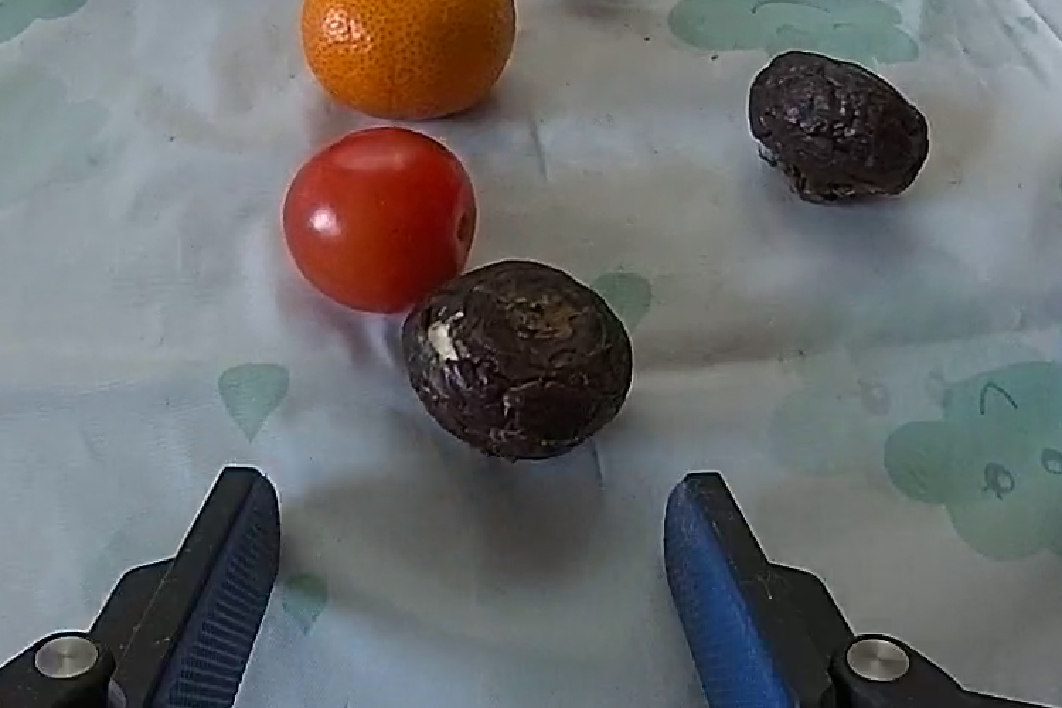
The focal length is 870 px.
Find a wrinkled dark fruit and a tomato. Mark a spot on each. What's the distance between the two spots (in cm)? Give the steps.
Wrinkled dark fruit: at (516, 358), depth ≈ 11.8 cm
Tomato: at (378, 220), depth ≈ 13.3 cm
Gap in the image plane ≈ 2.8 cm
Depth gap = 13.3 − 11.8 = 1.5 cm
Straight-line distance = √(gap in the image plane² + depth gap²) = √(2.8² + 1.5²) = 3.2 cm
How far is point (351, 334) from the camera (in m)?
0.146
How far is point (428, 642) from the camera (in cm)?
11.5
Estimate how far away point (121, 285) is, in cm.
14.9
